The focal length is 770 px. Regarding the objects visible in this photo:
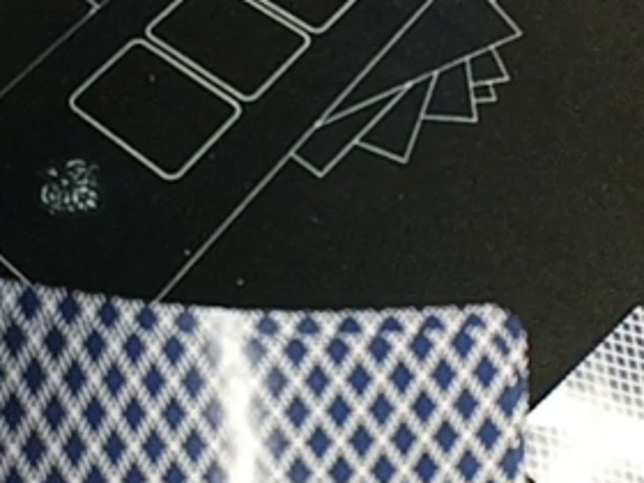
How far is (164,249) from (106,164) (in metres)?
0.033

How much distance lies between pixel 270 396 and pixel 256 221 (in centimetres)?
15.3

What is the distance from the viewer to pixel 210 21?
246 mm

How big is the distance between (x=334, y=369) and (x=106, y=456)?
0.072 feet

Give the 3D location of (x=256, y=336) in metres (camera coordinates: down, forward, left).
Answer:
(0.009, 0.069, 0.006)

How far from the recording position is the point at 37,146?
8.76 inches

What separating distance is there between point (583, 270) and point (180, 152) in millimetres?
124

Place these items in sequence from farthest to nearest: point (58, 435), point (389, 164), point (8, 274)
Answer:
point (389, 164) > point (8, 274) > point (58, 435)

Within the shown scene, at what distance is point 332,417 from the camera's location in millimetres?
69

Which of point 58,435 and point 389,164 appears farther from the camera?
point 389,164

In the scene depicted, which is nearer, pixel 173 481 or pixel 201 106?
pixel 173 481

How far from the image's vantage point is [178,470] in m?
0.064

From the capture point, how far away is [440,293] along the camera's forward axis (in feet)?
0.703

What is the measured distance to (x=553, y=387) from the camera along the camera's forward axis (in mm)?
206

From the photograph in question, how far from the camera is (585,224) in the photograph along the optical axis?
0.227 meters

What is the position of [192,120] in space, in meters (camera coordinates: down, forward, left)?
(-0.037, 0.230, 0.039)

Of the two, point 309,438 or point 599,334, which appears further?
point 599,334

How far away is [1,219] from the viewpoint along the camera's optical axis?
0.212 m

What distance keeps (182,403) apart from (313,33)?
200 mm

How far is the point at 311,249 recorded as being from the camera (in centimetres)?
21.6

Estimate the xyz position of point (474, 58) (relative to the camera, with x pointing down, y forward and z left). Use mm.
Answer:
(-60, 248, -51)

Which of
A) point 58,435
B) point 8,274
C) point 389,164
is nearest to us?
point 58,435

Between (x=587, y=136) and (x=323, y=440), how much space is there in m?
0.198
